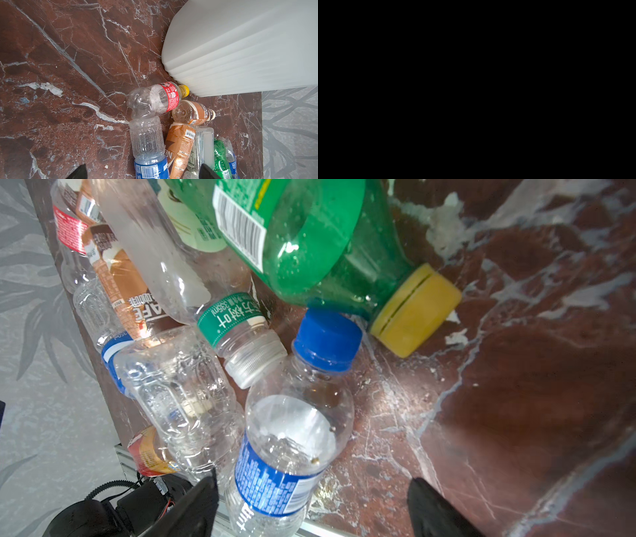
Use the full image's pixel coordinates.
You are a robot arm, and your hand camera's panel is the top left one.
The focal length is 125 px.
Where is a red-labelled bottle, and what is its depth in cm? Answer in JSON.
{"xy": [158, 100], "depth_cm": 24.0}
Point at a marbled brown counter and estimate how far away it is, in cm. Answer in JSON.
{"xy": [42, 86], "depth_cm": 19.6}
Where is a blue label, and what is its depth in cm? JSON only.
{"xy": [152, 177], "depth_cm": 21.2}
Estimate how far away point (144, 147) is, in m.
0.22
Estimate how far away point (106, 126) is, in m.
0.24
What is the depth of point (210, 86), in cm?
29.9
